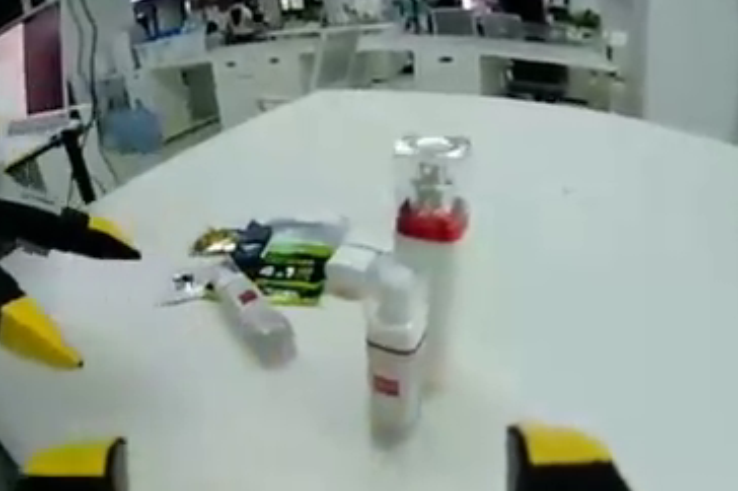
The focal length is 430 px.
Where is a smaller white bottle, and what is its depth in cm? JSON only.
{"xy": [394, 305], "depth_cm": 19.9}
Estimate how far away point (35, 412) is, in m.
0.277
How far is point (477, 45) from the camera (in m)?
2.343
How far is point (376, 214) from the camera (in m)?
0.504
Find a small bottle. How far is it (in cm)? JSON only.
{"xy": [264, 329], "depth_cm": 30.8}
